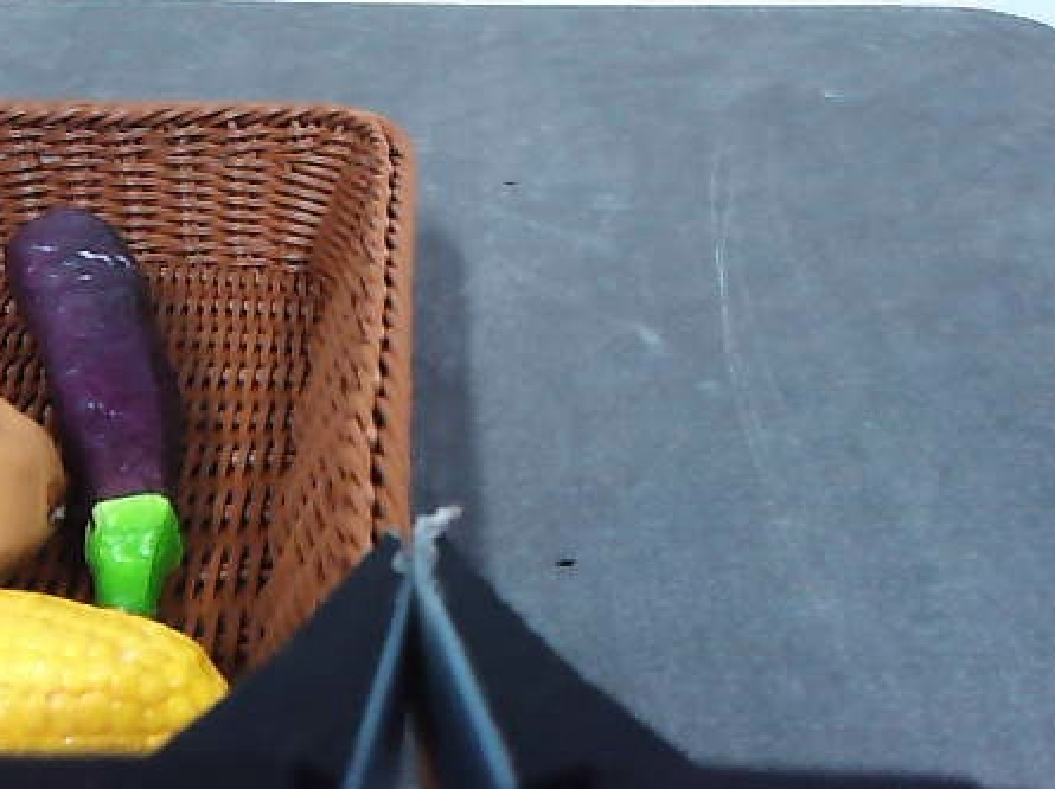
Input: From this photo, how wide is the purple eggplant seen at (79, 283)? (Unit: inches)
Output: Approximately 1.3 in.
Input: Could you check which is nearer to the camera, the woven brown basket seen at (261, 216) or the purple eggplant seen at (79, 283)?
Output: The purple eggplant.
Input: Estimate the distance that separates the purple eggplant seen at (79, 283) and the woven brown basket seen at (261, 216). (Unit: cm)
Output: Approximately 10.4 cm.
